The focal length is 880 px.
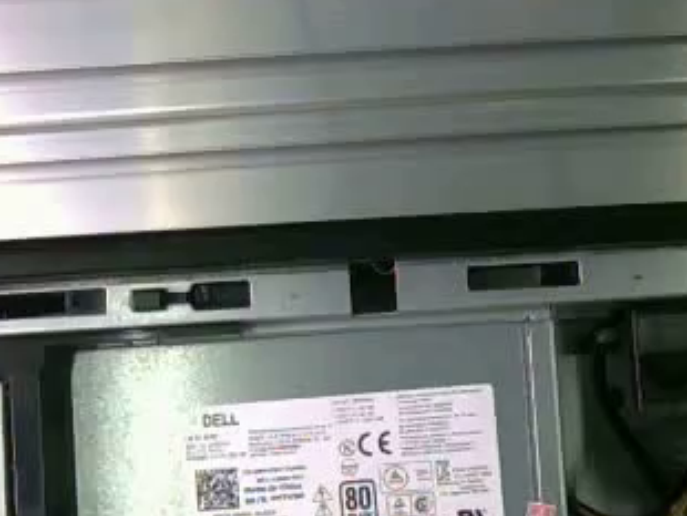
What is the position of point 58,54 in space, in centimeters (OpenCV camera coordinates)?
(-12.2, -8.7, 40.4)

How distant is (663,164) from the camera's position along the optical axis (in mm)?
384

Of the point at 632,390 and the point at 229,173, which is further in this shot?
the point at 229,173

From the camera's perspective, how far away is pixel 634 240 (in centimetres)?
20.7

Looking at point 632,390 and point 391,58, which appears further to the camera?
point 391,58

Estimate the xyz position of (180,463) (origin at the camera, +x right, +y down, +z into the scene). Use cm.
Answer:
(-4.0, 5.0, 21.3)

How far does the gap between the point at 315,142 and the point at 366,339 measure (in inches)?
7.50

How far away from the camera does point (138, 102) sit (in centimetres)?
39.8

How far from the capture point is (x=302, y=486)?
8.29 inches

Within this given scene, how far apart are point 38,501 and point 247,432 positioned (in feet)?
0.165

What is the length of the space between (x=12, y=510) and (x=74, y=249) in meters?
0.062

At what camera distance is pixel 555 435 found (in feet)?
0.689

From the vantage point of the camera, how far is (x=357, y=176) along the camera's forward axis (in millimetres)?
389

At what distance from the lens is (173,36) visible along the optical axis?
1.321 feet

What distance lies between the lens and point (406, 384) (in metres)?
0.213

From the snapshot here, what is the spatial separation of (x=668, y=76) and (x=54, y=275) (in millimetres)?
289

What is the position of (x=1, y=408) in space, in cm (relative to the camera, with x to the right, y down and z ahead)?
(-7.8, 3.5, 20.5)

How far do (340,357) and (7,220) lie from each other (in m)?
0.230

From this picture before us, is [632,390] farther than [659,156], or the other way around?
[659,156]

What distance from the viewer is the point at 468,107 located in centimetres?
39.2

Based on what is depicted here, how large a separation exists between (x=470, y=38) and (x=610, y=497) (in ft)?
0.681
